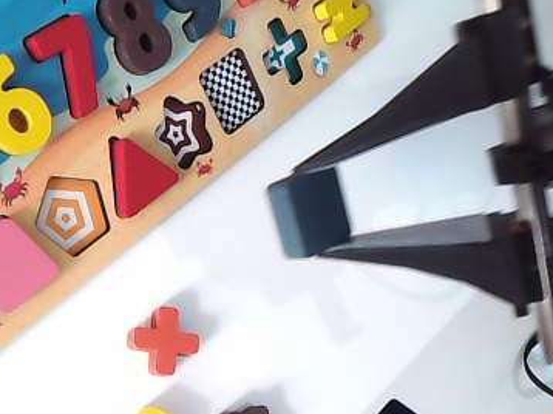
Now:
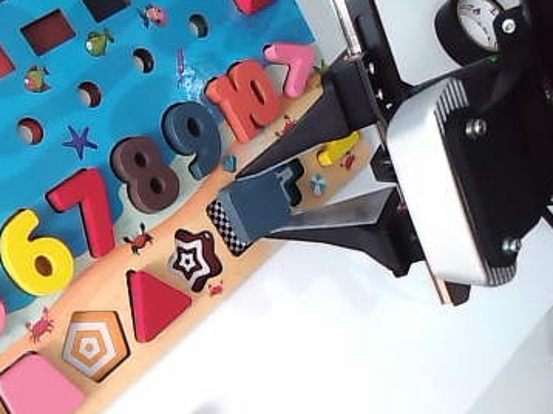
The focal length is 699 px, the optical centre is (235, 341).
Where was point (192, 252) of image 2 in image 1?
[181, 124]
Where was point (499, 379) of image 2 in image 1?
hidden
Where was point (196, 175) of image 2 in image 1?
[191, 36]
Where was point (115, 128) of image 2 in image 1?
out of view
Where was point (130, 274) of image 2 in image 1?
[113, 141]
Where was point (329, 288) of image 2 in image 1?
hidden
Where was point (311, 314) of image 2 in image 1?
hidden
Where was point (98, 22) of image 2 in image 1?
out of view
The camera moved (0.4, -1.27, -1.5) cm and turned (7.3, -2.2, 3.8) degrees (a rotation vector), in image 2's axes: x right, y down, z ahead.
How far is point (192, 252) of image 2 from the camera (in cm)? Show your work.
In image 1: (181, 124)
Lens distortion: small
Without the rotation = (181, 124) rotated by (-7.3, 2.2, -3.8) degrees = (198, 222)
Disparity in y = 222 − 252 = -30 px
Pixels from centre = 222 − 341 = -119 px
Depth = (focal length × move down − pixels from centre × move ahead) / disparity = (699 × (-1.27) − (-119) × (-1.5)) / (-30) = (-887.73 − 178.5) / (-30) = -1066.23 / (-30) = 35.5 cm
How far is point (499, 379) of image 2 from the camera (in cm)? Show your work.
In image 1: hidden, so can't triangulate
Depth by eye ≈ 48.1 cm
